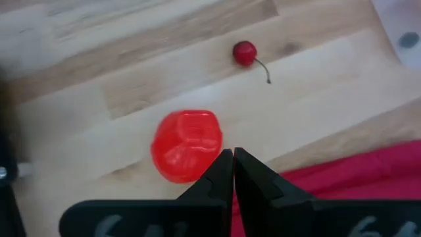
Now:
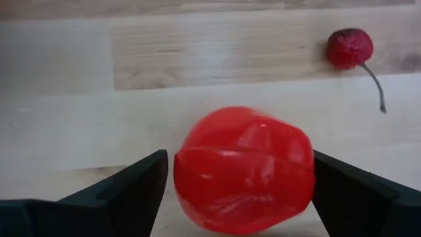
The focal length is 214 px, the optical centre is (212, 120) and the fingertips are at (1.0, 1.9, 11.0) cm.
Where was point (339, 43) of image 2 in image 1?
[236, 53]
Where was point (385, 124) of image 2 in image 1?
[277, 92]
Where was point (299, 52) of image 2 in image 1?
[217, 63]
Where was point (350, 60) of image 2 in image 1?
[246, 60]
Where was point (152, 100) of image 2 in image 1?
[136, 118]
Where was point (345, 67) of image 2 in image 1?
[246, 64]
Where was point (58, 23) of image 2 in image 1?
[65, 91]
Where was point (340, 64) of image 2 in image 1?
[244, 63]
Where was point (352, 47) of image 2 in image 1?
[244, 52]
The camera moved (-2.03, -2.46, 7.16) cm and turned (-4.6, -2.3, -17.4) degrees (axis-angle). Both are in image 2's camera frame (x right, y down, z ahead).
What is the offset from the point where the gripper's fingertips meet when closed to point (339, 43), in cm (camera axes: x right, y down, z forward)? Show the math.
Match in image 1: (236, 53)
Lens distortion: small
Without the rotation = (236, 53) rotated by (4.6, 2.3, 17.4) degrees = (268, 45)
Disparity in x = 268 - 339 = -71 px
Pixels from centre = 268 - 212 = 56 px
Depth = (focal length * move right - pixels from centre * move ahead) / disparity = (214 * (-2.03) - 56 * 7.16) / (-71) = (-434.42 - 400.96) / (-71) = -835.38 / (-71) = 11.8 cm
Right of the camera = (x - centre x) * depth / focal length = (339 - 212) * 11.8 / 214 = 7.0 cm
Down from the camera = (y - centre y) * depth / focal length = (43 - 120) * 11.8 / 214 = -4.2 cm
From the fingertips = (right, down, depth) - fingertips = (7.0, -4.2, 11.8) - (1.0, 1.9, 11.0) = (6.0, -6.1, 0.8) cm
Between the fingers? no
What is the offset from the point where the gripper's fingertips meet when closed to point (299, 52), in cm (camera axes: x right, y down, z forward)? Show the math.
Match in image 1: (217, 63)
Lens distortion: small
Without the rotation = (217, 63) rotated by (4.6, 2.3, 17.4) degrees = (246, 50)
Disparity in x = 246 - 299 = -53 px
Pixels from centre = 246 - 212 = 34 px
Depth = (focal length * move right - pixels from centre * move ahead) / disparity = (214 * (-2.03) - 34 * 7.16) / (-53) = (-434.42 - 243.44) / (-53) = -677.86 / (-53) = 12.8 cm
Right of the camera = (x - centre x) * depth / focal length = (299 - 212) * 12.8 / 214 = 5.2 cm
Down from the camera = (y - centre y) * depth / focal length = (52 - 120) * 12.8 / 214 = -4.1 cm
From the fingertips = (right, down, depth) - fingertips = (5.2, -4.1, 12.8) - (1.0, 1.9, 11.0) = (4.2, -6.0, 1.8) cm
Between the fingers? no
